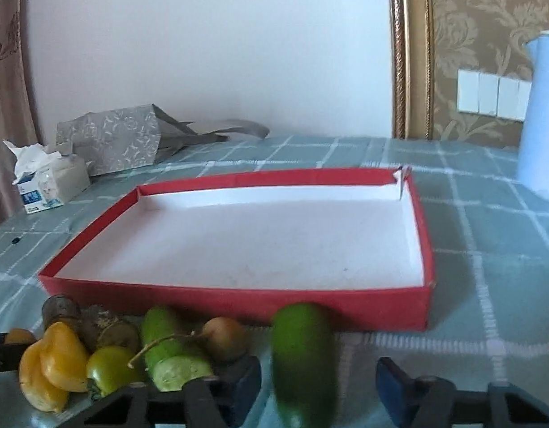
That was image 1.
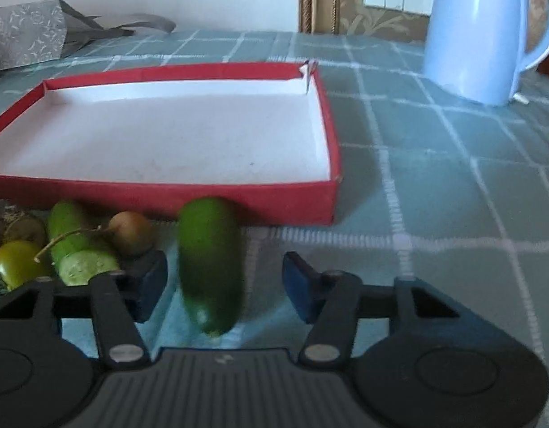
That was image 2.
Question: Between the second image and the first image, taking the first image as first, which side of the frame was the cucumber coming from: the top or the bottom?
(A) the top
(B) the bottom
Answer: (B) the bottom

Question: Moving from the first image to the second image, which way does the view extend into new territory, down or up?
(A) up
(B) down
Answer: (B) down

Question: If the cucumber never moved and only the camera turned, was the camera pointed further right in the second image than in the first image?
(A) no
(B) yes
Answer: (B) yes

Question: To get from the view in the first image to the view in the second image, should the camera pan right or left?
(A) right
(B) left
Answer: (A) right

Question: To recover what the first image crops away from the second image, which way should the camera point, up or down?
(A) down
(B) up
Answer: (A) down

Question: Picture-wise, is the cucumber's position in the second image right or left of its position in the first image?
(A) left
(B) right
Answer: (A) left

